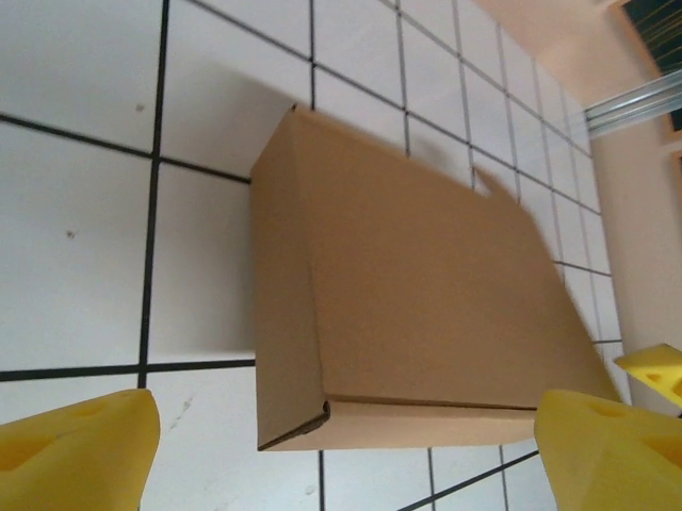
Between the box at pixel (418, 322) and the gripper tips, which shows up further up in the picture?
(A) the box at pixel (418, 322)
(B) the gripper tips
(A)
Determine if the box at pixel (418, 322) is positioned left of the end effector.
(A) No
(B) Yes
(A)
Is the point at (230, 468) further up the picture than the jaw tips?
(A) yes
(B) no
(B)
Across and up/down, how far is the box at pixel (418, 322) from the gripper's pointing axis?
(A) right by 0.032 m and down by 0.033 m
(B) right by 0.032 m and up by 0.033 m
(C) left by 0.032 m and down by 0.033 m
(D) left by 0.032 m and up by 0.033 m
(A)
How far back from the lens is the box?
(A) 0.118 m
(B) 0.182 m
(B)
